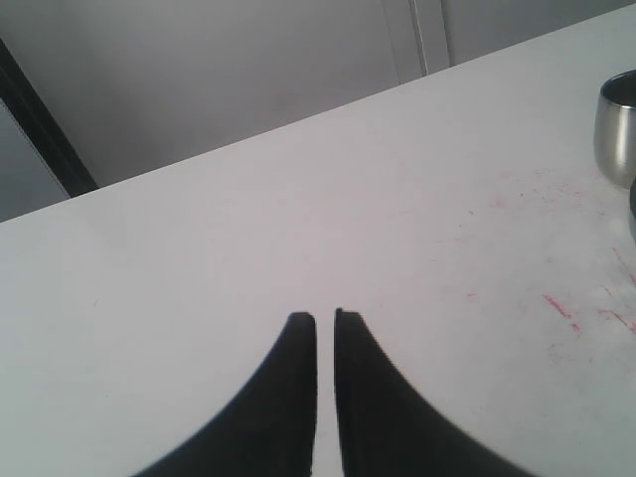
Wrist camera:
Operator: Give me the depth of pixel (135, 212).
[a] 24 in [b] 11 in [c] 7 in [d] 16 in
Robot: a
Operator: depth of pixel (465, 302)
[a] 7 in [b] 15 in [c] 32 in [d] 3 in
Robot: b
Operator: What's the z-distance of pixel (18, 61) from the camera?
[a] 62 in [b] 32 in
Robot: b
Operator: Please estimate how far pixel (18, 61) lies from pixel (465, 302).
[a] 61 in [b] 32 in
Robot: b
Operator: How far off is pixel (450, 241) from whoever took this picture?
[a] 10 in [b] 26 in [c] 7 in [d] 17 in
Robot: d
